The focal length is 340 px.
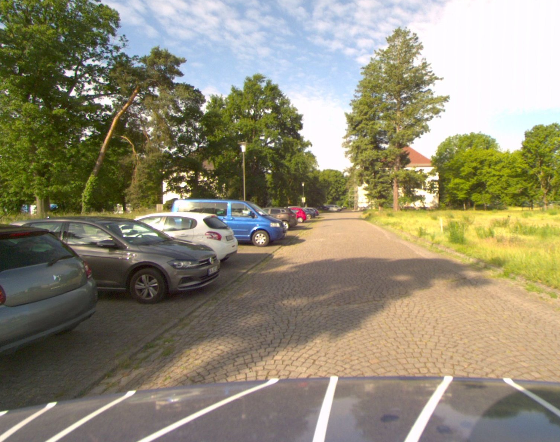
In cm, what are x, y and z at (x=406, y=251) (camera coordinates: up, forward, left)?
(-108, 1129, -450)

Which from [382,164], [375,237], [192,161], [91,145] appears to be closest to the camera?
[375,237]

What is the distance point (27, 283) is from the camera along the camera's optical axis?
3939 millimetres

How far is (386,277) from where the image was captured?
7.39m

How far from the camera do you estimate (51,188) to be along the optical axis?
3770cm

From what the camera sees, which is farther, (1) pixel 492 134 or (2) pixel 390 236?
(1) pixel 492 134

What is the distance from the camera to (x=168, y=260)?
20.6 feet

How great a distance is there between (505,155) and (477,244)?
49.7 m

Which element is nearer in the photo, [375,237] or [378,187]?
[375,237]

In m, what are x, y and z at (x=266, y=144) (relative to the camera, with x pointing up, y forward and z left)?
(14.99, 66.72, 1.96)

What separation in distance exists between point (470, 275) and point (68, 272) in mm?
7449

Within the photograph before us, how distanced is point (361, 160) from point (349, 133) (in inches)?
317

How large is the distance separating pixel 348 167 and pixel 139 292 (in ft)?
182

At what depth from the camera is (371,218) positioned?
36.5 m

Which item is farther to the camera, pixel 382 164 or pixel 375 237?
pixel 382 164

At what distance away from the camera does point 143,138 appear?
41682mm

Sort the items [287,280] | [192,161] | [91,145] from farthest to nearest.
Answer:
[192,161] > [91,145] > [287,280]

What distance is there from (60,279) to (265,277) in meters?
4.93

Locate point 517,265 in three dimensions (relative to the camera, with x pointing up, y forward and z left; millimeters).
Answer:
(-1092, 7340, -5752)

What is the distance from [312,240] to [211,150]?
46268 mm

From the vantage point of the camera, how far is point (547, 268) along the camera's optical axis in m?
6.40

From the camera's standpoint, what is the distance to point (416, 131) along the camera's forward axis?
47296mm

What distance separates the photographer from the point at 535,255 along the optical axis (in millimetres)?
8454
